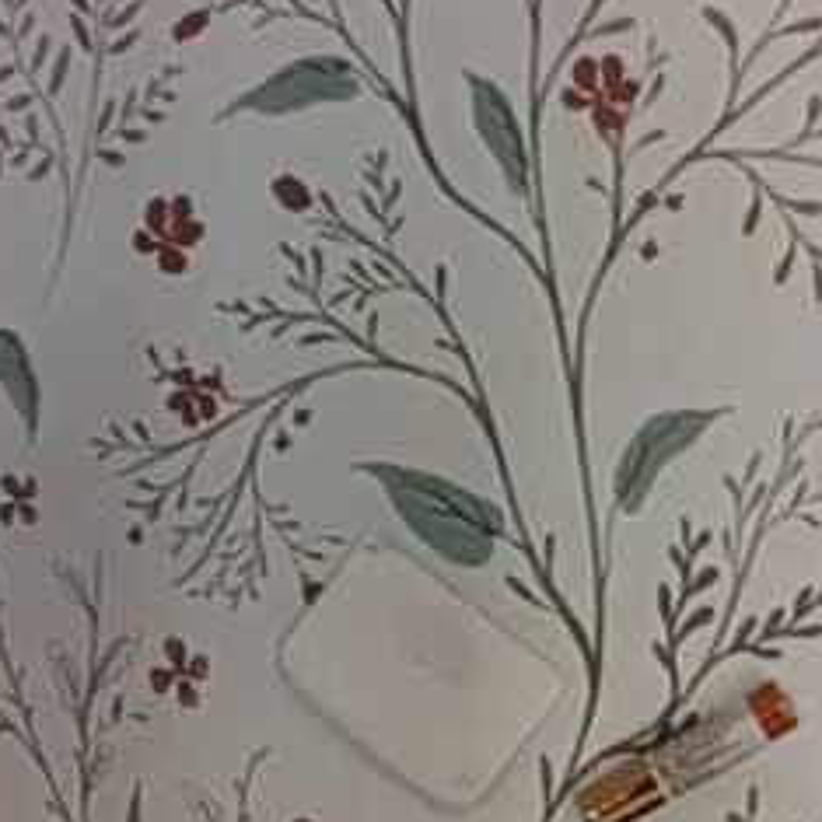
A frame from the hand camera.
width of the small white cover plate at 397,662 in scene (m) = 0.05
